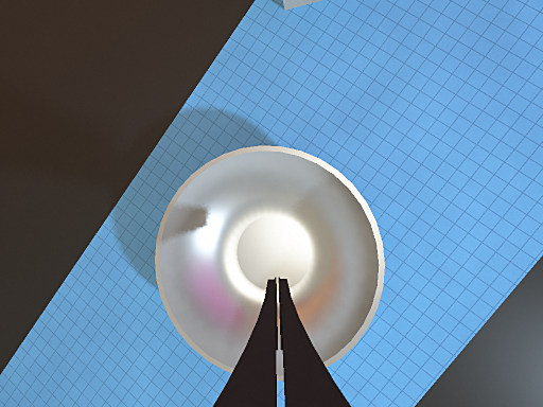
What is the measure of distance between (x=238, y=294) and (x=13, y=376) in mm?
206

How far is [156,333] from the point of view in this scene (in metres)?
0.224

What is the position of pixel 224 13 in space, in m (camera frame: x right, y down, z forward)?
(-0.035, -0.139, 0.222)

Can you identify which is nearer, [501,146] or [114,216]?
[501,146]

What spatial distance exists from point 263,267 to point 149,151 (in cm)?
12.3

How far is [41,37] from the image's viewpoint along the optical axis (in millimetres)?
250

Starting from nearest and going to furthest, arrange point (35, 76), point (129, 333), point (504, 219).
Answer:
point (504, 219), point (129, 333), point (35, 76)

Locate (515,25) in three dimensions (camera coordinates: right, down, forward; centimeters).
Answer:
(15.0, -10.9, 18.6)

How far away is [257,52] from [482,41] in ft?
0.474

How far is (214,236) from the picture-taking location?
20.9cm

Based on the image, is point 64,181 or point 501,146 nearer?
point 501,146

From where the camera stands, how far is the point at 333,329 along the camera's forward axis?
0.177m

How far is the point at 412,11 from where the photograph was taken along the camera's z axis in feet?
0.648

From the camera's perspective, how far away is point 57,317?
24.0 cm

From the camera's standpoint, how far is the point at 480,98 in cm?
18.9

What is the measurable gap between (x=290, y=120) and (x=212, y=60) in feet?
0.243

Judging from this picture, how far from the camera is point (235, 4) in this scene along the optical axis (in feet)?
0.722

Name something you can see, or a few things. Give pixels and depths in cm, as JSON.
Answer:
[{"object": "bowl", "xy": [262, 239], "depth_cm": 20.7}]
